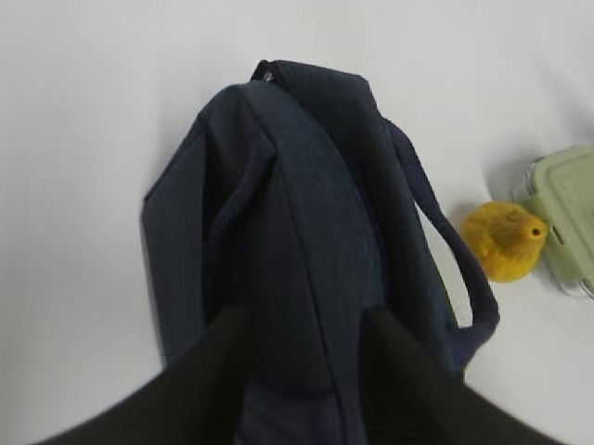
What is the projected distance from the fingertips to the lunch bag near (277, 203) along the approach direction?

~10.9 centimetres.

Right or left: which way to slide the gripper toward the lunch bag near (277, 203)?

Left.

